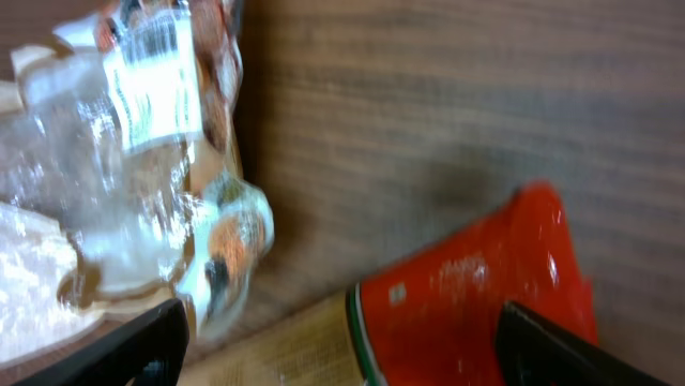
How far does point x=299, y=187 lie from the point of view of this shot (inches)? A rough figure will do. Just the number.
6

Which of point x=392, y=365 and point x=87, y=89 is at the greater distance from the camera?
point x=87, y=89

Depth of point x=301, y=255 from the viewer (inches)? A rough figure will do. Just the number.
6

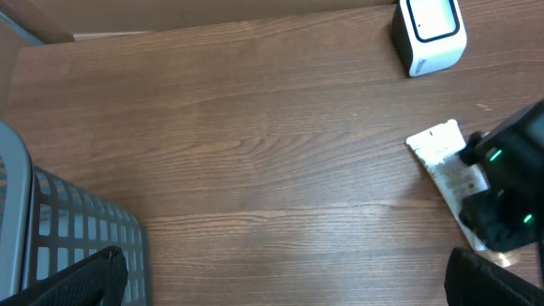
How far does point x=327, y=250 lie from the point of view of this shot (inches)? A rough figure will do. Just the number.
18

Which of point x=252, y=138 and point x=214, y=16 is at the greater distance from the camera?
point x=214, y=16

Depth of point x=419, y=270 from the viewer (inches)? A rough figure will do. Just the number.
17

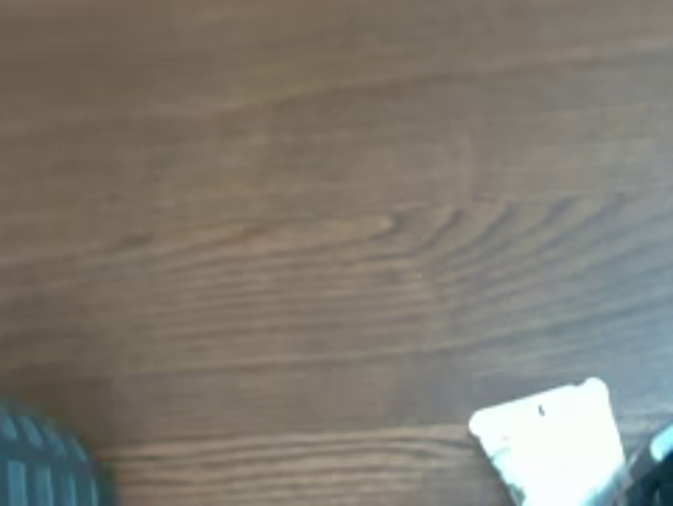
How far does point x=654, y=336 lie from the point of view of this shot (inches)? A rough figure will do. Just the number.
18

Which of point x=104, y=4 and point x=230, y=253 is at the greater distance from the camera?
point x=104, y=4

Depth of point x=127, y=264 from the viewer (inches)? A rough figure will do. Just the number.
22

